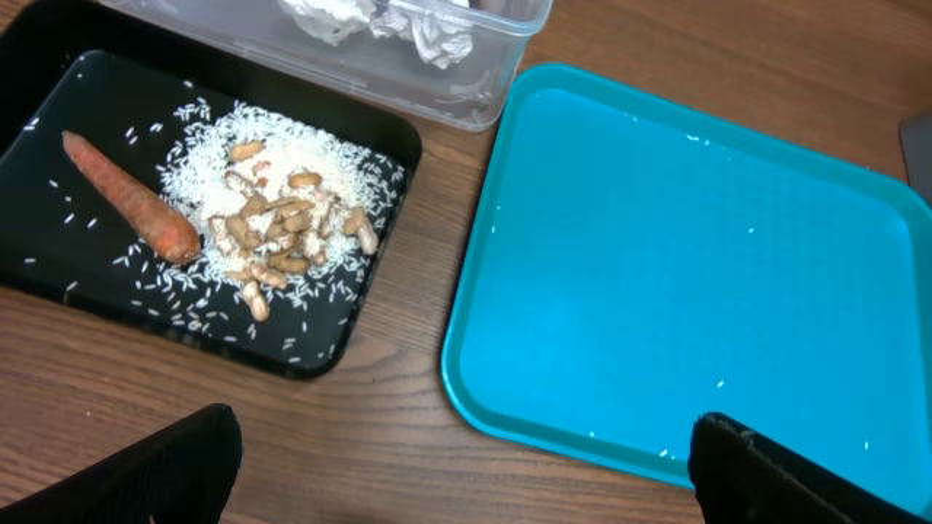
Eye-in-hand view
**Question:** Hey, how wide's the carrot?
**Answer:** Something like 21 millimeters.

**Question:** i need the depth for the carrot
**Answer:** Its depth is about 283 millimeters.

